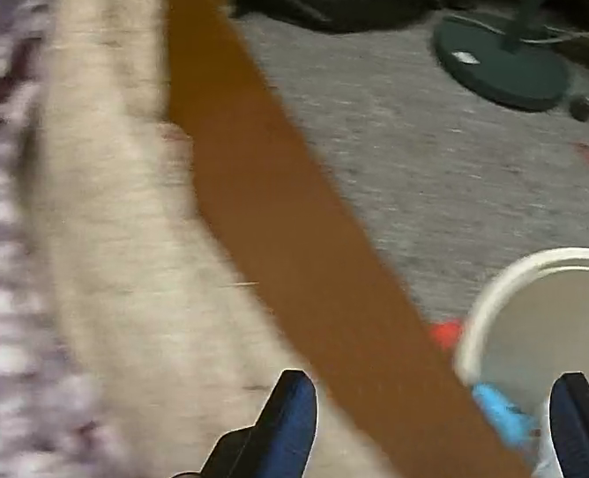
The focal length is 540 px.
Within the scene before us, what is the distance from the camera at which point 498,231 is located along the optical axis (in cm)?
83.9

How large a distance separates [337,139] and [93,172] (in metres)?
0.743

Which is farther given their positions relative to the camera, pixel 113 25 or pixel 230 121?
pixel 230 121

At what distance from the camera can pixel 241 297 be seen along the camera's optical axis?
19.2cm

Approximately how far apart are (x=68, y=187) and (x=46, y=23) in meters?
0.100

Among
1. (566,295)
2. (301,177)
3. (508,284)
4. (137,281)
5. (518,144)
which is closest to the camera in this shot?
(137,281)

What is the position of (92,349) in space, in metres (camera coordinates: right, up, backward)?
(-0.075, -0.038, -0.185)

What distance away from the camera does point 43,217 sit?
20.7 centimetres

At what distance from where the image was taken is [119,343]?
176 millimetres

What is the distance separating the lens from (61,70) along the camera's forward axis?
0.216m

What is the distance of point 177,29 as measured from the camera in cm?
30.3

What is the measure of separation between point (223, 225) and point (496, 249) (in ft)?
2.257

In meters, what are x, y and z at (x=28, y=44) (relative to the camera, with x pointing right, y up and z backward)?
(-0.138, 0.094, -0.237)

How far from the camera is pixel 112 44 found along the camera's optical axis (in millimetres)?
226

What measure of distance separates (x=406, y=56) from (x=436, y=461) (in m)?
1.031

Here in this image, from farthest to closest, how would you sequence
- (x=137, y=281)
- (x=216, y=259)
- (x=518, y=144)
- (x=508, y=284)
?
(x=518, y=144)
(x=508, y=284)
(x=216, y=259)
(x=137, y=281)

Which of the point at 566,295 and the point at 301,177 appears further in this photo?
the point at 566,295

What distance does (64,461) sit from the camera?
0.137 metres

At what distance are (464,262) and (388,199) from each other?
6.15 inches

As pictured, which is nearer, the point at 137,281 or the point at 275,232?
the point at 137,281

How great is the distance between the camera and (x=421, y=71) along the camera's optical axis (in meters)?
1.061

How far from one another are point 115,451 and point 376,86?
37.35 inches

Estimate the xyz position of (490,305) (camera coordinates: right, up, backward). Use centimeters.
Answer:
(11.3, -3.9, -29.9)
